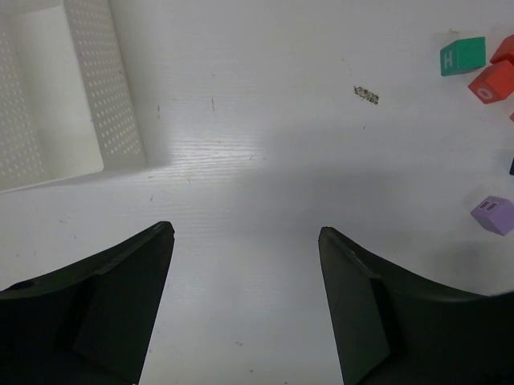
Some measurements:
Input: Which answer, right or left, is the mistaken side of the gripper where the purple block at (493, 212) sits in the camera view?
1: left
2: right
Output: 1
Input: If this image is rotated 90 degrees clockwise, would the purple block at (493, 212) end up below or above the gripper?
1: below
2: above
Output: 1
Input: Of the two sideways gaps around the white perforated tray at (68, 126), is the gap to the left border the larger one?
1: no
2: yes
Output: 1
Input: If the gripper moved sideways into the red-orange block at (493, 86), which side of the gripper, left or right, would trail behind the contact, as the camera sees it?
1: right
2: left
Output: 2
